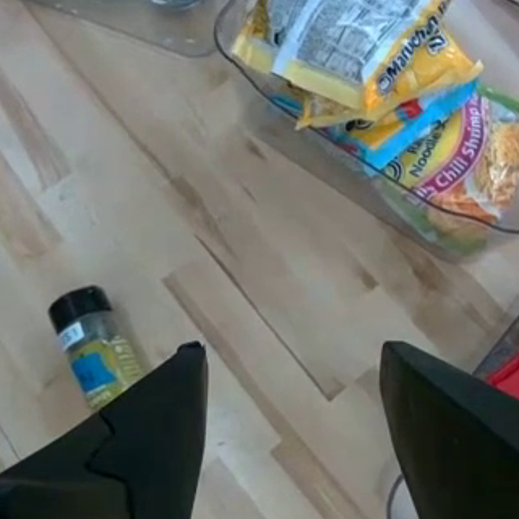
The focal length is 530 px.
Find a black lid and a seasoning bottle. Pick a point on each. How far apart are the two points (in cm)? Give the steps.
Black lid: at (86, 300), depth ~ 38.0 cm
Seasoning bottle: at (104, 364), depth ~ 36.5 cm
Gap in the image plane ~ 4.7 cm
Depth gap = 38.0 - 36.5 = 1.5 cm
Distance = sqrt(gap in the image plane**2 + depth gap**2) = sqrt(4.7**2 + 1.5**2) = 4.9 cm
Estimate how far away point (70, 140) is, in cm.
46.0
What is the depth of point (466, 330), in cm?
39.5
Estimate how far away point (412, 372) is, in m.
0.10
